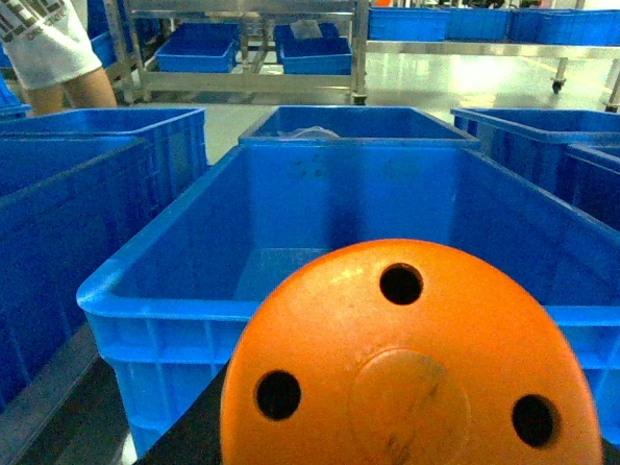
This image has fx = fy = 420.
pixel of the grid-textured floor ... not in view
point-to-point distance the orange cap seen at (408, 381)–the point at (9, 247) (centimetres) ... 37.8
